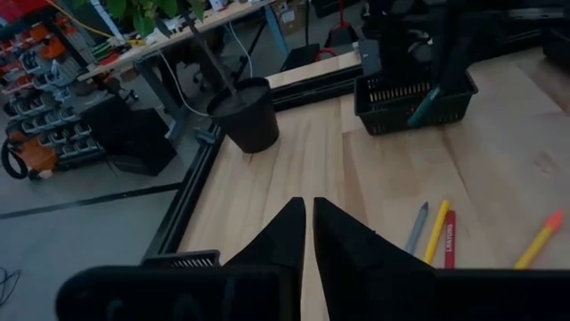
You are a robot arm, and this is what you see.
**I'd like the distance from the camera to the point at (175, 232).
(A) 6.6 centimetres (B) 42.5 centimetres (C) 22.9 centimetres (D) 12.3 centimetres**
(B)

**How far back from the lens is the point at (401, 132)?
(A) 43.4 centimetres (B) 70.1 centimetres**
(A)

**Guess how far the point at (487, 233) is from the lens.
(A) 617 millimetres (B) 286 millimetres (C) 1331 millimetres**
(B)

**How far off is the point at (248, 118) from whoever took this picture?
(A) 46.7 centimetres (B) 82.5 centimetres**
(A)

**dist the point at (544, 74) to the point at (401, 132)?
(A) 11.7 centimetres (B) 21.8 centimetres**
(B)

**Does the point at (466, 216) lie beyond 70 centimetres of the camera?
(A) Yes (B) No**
(B)

